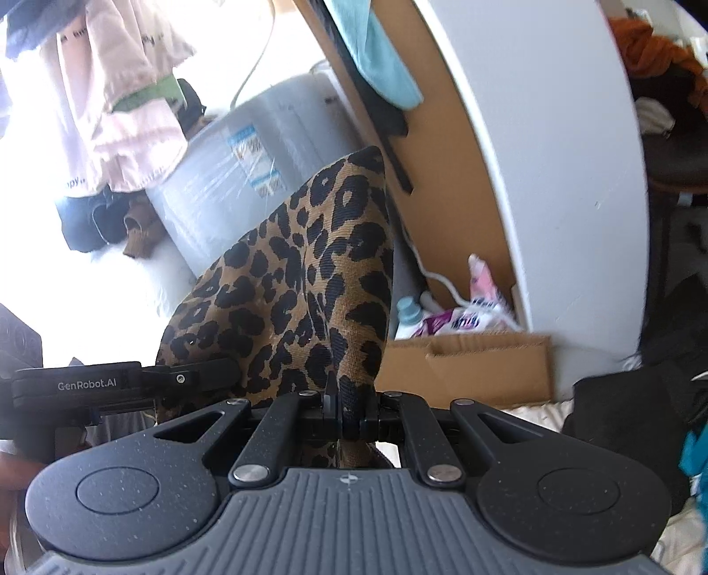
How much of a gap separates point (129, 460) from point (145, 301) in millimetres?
898

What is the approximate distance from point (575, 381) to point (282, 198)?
27.29 inches

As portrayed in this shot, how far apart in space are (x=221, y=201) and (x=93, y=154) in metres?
0.302

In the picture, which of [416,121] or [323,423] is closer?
[323,423]

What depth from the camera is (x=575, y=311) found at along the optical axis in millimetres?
468

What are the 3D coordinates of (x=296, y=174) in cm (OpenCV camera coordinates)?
(-10.6, -23.6, 58.1)

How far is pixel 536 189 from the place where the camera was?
1.252ft

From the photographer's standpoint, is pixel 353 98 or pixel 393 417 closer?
pixel 393 417

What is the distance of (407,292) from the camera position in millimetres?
855

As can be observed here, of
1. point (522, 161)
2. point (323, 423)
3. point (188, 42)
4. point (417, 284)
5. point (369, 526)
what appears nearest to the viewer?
point (369, 526)

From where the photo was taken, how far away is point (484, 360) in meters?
0.573

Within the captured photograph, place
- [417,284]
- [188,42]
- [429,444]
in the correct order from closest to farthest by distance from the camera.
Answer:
1. [429,444]
2. [188,42]
3. [417,284]

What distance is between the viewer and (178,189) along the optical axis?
2.092 feet

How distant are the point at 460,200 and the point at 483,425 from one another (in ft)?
2.472

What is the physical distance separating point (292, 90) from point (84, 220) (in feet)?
2.250

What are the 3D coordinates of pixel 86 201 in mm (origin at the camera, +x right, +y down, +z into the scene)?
(-738, -276, 661)

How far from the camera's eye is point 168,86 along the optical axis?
0.466 meters

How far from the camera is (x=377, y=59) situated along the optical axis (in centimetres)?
54.3

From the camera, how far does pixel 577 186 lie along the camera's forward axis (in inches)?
14.02

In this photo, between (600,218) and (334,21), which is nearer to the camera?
(600,218)

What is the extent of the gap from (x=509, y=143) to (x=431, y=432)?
0.414 m

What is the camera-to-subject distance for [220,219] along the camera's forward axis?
657mm

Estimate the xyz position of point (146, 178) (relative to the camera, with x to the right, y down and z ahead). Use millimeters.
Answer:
(-482, -286, 620)
